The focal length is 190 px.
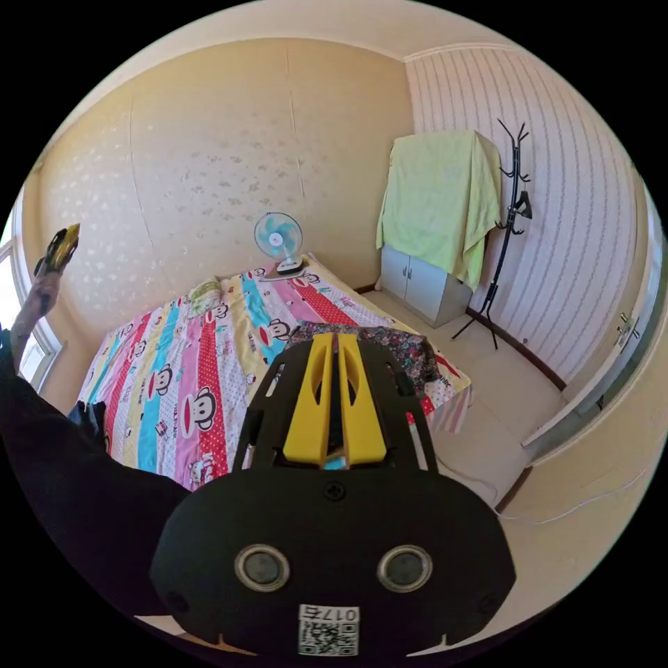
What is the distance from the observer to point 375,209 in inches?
61.30

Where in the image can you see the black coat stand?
(508,229)

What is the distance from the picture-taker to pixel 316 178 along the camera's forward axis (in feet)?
3.900

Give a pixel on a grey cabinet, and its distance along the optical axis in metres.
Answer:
(424, 285), 1.501 metres

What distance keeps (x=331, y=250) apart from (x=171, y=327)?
138.8cm

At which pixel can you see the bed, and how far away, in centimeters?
(181, 390), 62.2 centimeters

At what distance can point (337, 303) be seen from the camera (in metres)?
0.925

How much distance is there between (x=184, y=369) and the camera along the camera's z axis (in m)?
0.696

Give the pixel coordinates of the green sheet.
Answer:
(435, 198)

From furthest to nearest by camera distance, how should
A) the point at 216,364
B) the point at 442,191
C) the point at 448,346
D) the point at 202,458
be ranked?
1. the point at 448,346
2. the point at 442,191
3. the point at 216,364
4. the point at 202,458

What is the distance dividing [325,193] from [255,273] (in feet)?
2.778

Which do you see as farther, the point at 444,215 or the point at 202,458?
the point at 444,215

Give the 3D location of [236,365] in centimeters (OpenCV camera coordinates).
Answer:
(-37.6, 9.2, 69.3)

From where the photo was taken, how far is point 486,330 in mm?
1483

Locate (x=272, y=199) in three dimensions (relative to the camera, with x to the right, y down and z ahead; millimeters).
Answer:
(-447, -1031, 1159)

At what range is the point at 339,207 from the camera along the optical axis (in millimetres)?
1409

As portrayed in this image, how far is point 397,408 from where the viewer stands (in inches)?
2.88

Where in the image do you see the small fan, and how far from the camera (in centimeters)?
(278,240), 112.5 centimeters

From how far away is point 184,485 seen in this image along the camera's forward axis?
1.154ft

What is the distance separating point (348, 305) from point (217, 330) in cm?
66.3

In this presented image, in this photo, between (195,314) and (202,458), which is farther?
(195,314)

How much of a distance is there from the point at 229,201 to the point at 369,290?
159.6cm
